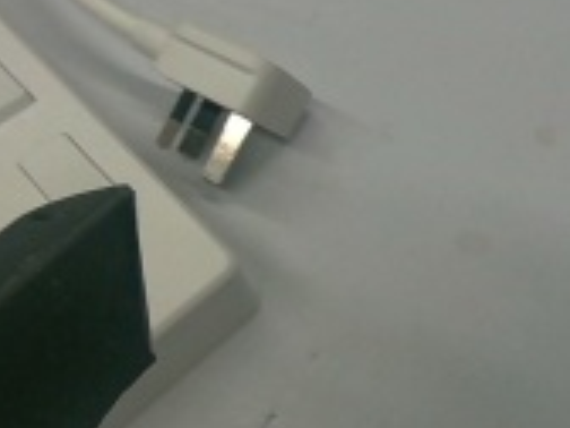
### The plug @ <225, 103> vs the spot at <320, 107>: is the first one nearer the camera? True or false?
true

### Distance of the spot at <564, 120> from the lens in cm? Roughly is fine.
approx. 21 cm

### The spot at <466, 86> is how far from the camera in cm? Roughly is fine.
approx. 23 cm

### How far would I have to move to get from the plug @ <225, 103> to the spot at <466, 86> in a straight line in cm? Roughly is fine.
approx. 8 cm

